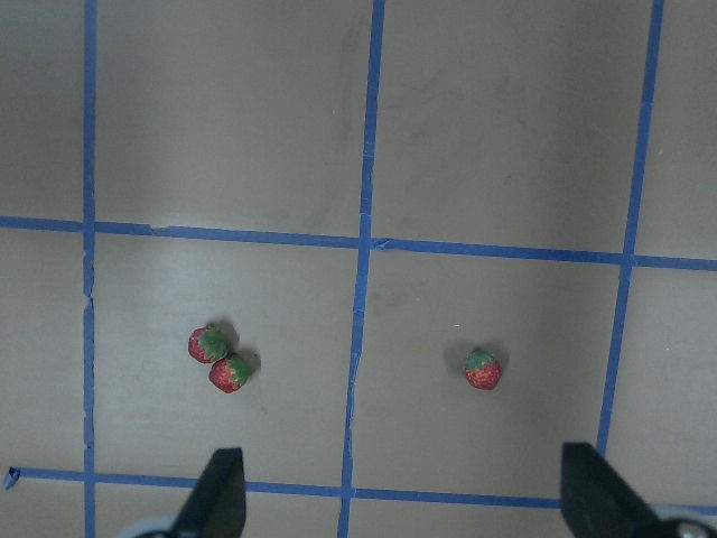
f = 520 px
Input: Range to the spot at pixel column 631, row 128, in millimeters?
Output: Along the camera's viewing axis, the spot at pixel column 631, row 128 is 450 mm out.
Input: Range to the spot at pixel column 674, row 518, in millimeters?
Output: Along the camera's viewing axis, the spot at pixel column 674, row 518 is 502 mm out.
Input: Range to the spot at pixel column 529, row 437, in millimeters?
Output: Along the camera's viewing axis, the spot at pixel column 529, row 437 is 490 mm out.
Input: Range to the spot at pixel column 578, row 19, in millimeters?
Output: Along the camera's viewing axis, the spot at pixel column 578, row 19 is 436 mm out.
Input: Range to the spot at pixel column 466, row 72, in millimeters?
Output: Along the camera's viewing axis, the spot at pixel column 466, row 72 is 442 mm out.
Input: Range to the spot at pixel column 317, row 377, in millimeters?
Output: Along the camera's viewing axis, the spot at pixel column 317, row 377 is 480 mm out.
